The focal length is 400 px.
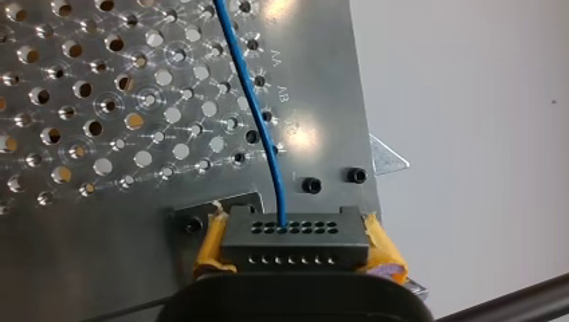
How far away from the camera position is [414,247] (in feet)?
1.026

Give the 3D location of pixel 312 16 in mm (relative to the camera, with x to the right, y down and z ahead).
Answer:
(15, -89, 232)

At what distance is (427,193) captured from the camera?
0.311 m

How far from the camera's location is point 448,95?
0.306 m

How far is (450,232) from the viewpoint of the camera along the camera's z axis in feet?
1.053

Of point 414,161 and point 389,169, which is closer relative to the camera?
point 389,169

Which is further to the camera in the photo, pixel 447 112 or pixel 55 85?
pixel 447 112

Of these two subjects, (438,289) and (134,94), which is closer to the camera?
(134,94)

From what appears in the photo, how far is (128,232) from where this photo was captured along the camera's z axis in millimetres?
217

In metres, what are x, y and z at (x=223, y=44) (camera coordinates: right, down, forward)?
(-0.034, -0.069, 0.220)

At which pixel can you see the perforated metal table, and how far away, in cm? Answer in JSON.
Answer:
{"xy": [81, 86], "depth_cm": 20.5}

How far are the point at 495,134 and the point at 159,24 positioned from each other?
262mm

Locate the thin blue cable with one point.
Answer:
(252, 99)

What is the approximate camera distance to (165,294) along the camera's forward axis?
224 mm

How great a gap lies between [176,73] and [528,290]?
0.334 meters

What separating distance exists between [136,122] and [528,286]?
1.121 ft

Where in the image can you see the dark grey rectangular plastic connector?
(295, 235)

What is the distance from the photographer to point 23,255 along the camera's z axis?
0.670 feet

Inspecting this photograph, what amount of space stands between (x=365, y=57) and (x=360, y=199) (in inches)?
4.01

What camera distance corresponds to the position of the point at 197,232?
21.9 cm
